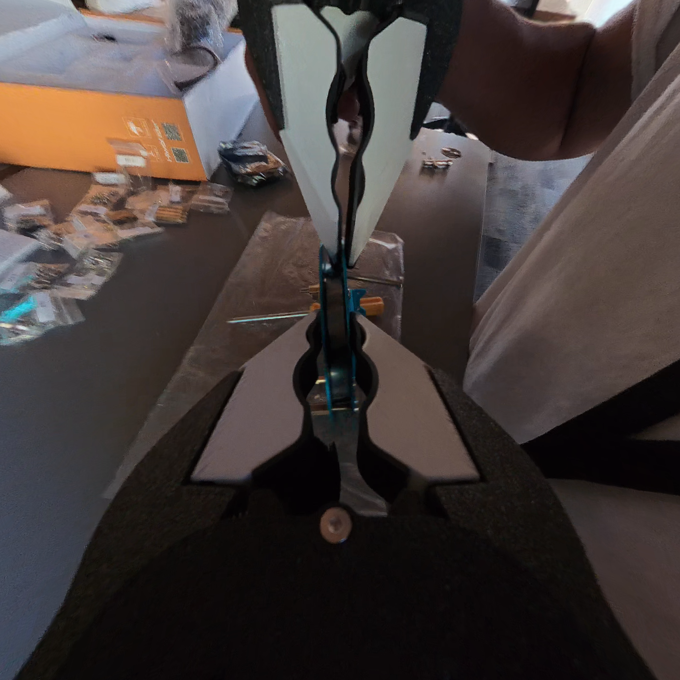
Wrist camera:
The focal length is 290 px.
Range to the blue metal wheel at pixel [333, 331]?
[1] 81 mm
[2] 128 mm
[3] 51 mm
2
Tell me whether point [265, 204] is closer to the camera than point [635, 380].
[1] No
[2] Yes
1
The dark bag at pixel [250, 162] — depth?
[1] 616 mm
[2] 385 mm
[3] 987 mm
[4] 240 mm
2
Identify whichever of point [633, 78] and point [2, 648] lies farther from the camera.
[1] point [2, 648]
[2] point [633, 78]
2
